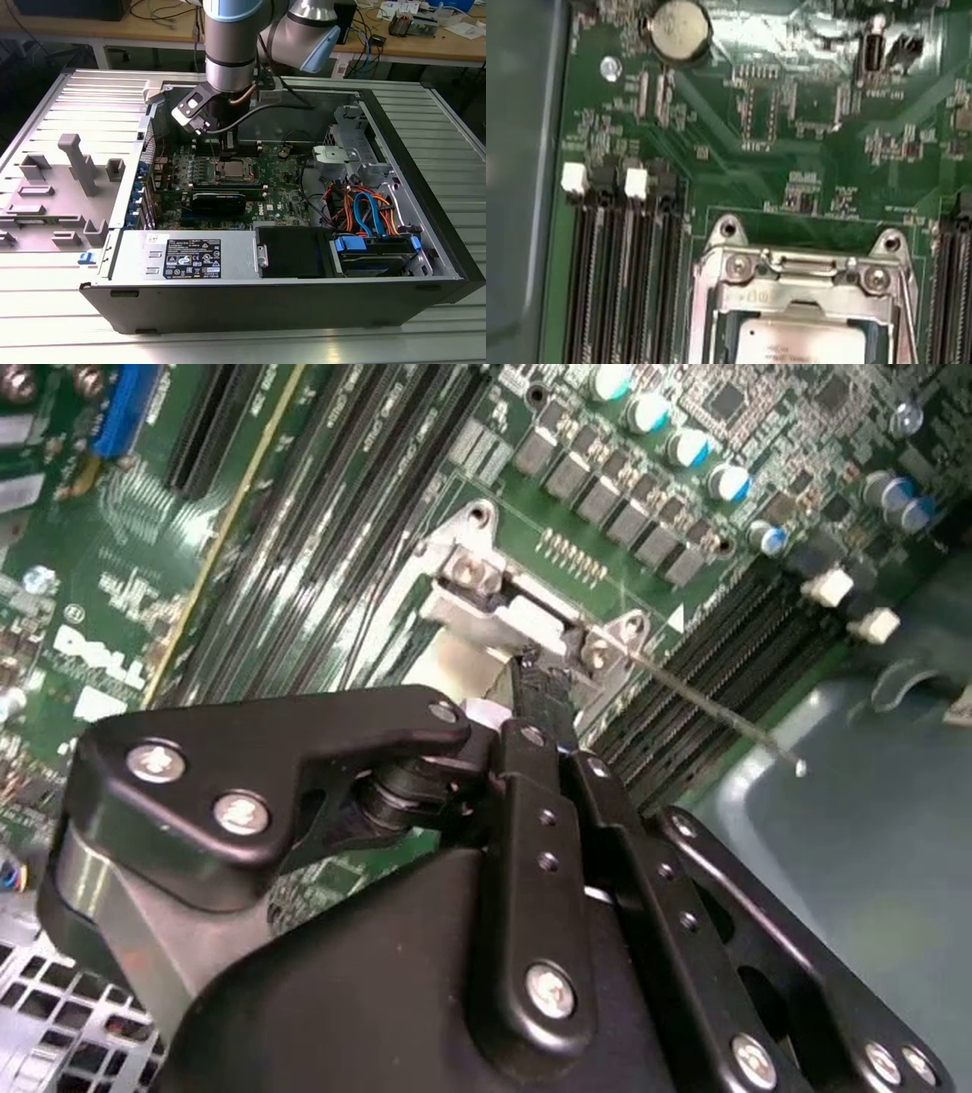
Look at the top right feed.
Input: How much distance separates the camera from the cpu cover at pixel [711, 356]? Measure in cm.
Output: 18.5 cm
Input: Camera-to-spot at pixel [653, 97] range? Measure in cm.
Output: 19.6 cm
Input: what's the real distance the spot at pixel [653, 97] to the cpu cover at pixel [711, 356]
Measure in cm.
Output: 9.2 cm
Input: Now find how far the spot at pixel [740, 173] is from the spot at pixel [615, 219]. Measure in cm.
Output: 4.5 cm
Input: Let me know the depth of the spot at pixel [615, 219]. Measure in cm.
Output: 18.9 cm
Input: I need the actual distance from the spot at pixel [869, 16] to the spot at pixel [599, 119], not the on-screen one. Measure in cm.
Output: 10.0 cm
